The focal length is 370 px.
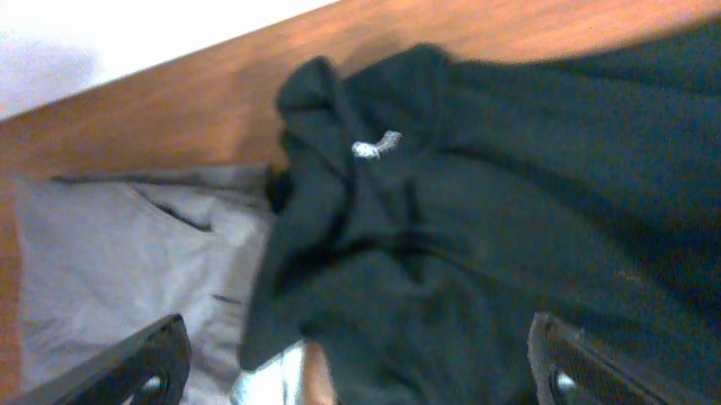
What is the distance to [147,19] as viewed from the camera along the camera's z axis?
30.3 cm

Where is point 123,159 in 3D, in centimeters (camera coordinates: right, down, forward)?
(-24.3, -4.5, 37.0)

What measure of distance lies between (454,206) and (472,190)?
19mm

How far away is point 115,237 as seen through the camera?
28.7cm

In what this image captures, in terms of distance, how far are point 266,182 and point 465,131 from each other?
0.590 feet

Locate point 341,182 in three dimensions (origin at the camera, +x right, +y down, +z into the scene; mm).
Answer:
(-16, -16, 286)

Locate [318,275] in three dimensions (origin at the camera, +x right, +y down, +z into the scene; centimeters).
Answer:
(-3.3, 5.5, 28.0)

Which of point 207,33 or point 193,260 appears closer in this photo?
point 193,260

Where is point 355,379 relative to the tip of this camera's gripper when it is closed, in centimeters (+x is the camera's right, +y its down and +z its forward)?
(-0.4, 10.1, 18.3)

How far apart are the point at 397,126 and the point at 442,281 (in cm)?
13.0

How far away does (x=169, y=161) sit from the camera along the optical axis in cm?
36.1

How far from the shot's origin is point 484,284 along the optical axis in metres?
0.282

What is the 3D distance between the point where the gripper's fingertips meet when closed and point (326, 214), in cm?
19.0

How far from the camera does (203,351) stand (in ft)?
0.962

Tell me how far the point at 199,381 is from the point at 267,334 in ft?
0.232

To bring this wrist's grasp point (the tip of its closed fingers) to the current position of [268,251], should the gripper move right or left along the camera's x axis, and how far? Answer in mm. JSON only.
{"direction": "left", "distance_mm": 69}

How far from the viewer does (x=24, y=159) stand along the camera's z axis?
392 millimetres

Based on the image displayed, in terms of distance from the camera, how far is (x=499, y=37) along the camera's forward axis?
0.309 meters

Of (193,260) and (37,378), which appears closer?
(193,260)

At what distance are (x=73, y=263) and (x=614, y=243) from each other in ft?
1.417

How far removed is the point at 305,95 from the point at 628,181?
0.832 feet

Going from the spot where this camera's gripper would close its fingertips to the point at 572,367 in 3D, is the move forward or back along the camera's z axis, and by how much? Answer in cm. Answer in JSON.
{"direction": "back", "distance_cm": 1.9}

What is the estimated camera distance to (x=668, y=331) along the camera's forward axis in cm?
25.2

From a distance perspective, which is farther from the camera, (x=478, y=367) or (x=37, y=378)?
(x=37, y=378)

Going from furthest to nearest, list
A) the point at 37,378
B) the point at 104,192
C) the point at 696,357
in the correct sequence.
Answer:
the point at 37,378 → the point at 104,192 → the point at 696,357

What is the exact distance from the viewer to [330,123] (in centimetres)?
28.6

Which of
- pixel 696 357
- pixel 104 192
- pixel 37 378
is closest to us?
pixel 696 357
